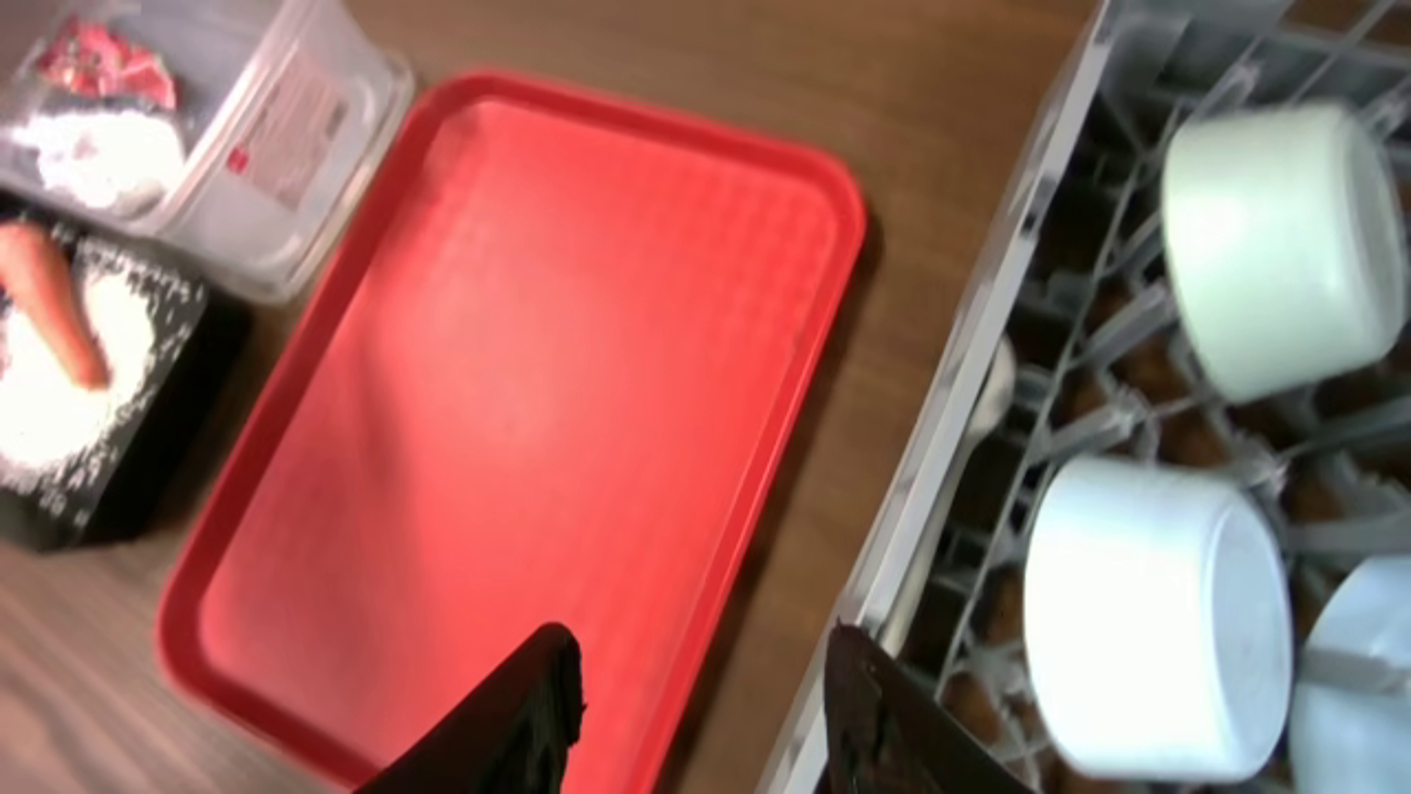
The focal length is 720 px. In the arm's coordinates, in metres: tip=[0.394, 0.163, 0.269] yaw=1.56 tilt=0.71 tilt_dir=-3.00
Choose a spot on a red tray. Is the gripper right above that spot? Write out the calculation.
Red tray: pixel (497, 475)
Spot straight below the gripper: (771, 612)
Error right in the image ≈ -0.152 m
Error up in the image ≈ 0.071 m
Image right, in the arm's axes = (cos(yaw), sin(yaw)) = (cos(1.56), sin(1.56)) = (0.011, 1.000)
Image up, in the arm's axes = (-sin(yaw), cos(yaw)) = (-1.000, 0.011)
Move = error right * image right + error up * image up = -0.152 * (0.011, 1.000) + 0.071 * (-1.000, 0.011) = (-0.073, -0.151) m
Target = tip + move = (0.394, 0.163) + (-0.073, -0.151) = (0.321, 0.012) m
Distance to move = sqrt((-0.073)^2 + (-0.151)^2) = 0.168 m
Lined up (within 0.02 m)? 0.168 >= 0.02, so no
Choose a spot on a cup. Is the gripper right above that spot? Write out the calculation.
Cup: pixel (1282, 208)
Spot straight below the gripper: (771, 612)
Error right in the image ≈ 0.184 m
Error up in the image ≈ 0.138 m
Image right, in the arm's axes = (cos(yaw), sin(yaw)) = (cos(1.56), sin(1.56)) = (0.011, 1.000)
Image up, in the arm's axes = (-sin(yaw), cos(yaw)) = (-1.000, 0.011)
Move = error right * image right + error up * image up = 0.184 * (0.011, 1.000) + 0.138 * (-1.000, 0.011) = (-0.136, 0.186) m
Target = tip + move = (0.394, 0.163) + (-0.136, 0.186) = (0.258, 0.349) m
Distance to move = sqrt((-0.136)^2 + 0.186^2) = 0.230 m
Lined up (within 0.02 m)? 0.230 >= 0.02, so no
